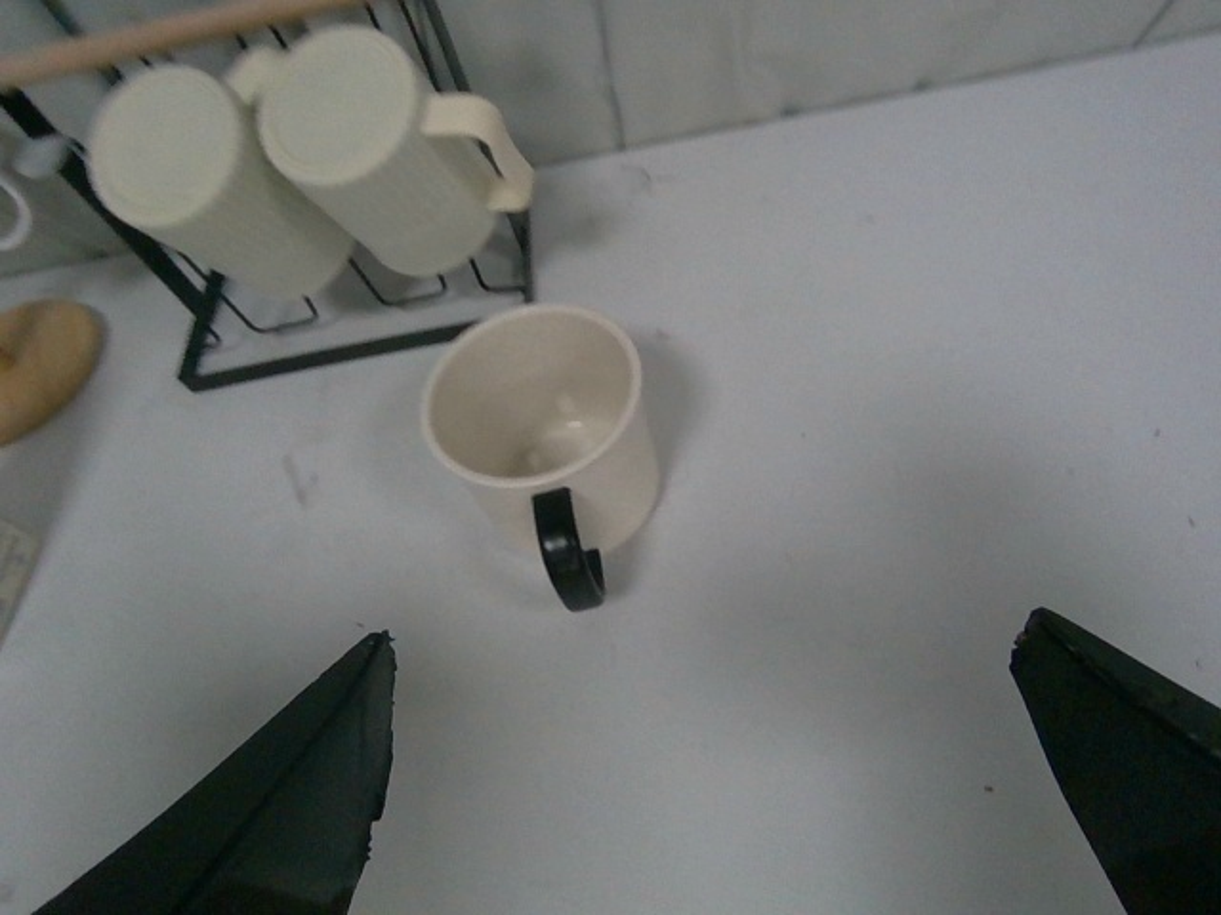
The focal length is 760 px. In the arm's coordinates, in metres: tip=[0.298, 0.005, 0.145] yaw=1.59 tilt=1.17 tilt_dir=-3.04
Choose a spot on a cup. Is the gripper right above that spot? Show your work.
Cup: at (542, 418)
Going straight down, the gripper lands at: (745, 886)
Error right in the picture ≈ -0.086 m
Error up in the picture ≈ 0.219 m
Picture right, in the arm's axes = (cos(yaw), sin(yaw)) = (cos(1.59), sin(1.59)) = (-0.019, 1.000)
Picture up, in the arm's axes = (-sin(yaw), cos(yaw)) = (-1.000, -0.019)
Move = error right · picture right + error up · picture up = -0.086 · (-0.019, 1.000) + 0.219 · (-1.000, -0.019) = (-0.217, -0.090) m
Goal = tip + move = (0.298, 0.005) + (-0.217, -0.090) = (0.081, -0.085) m
Length of the move = √((-0.217)² + (-0.090)²) = 0.235 m
Lined up (within 0.02 m)? 0.235 ≥ 0.02, so no
